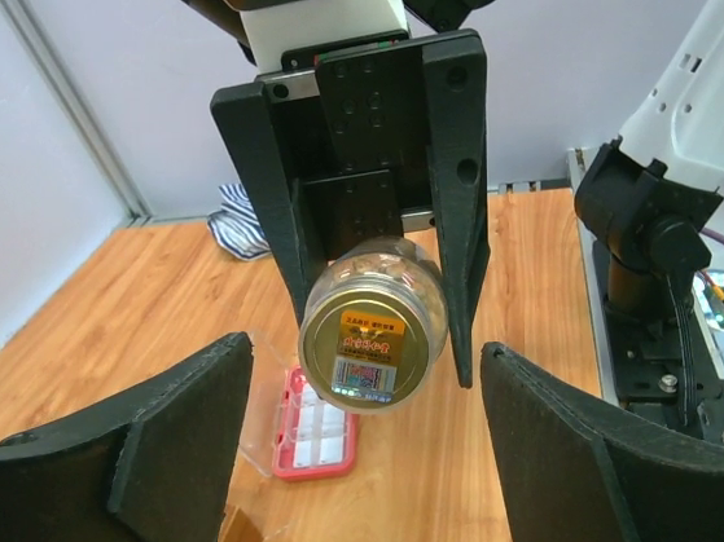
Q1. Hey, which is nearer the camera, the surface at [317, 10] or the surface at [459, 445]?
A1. The surface at [317, 10]

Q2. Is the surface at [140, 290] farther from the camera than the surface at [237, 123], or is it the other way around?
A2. The surface at [140, 290]

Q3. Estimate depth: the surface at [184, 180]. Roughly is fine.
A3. 866 mm

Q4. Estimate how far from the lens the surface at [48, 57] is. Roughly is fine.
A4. 752 mm

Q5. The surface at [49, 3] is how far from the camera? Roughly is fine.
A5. 715 mm

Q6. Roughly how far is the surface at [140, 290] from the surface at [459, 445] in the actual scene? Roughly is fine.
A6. 483 mm

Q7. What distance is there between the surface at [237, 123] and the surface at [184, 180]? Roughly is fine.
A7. 735 mm

